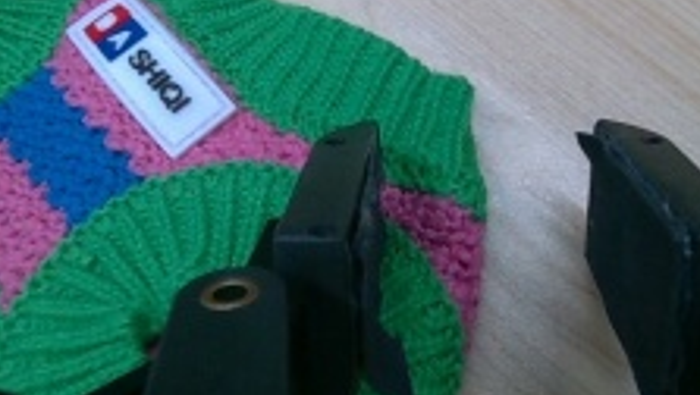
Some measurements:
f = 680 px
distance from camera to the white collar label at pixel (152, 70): 13 centimeters
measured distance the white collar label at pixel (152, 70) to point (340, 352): 8 centimeters
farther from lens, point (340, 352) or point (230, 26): point (230, 26)
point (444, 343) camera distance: 10 centimeters
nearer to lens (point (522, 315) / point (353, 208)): point (353, 208)
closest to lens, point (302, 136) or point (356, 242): point (356, 242)
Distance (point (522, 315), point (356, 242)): 5 centimeters
